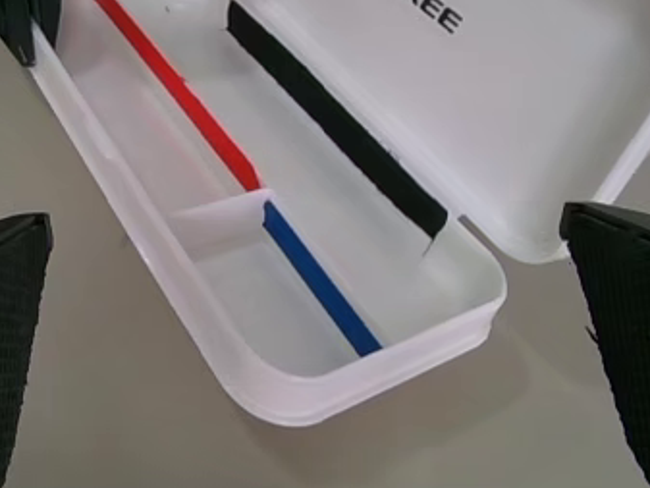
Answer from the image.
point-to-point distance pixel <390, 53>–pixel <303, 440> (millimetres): 129
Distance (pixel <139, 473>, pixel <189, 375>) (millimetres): 31
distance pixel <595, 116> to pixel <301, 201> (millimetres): 95
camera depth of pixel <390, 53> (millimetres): 254
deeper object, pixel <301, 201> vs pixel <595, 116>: pixel <301, 201>
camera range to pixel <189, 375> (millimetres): 207
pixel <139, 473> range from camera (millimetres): 184
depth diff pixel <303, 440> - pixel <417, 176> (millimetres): -49
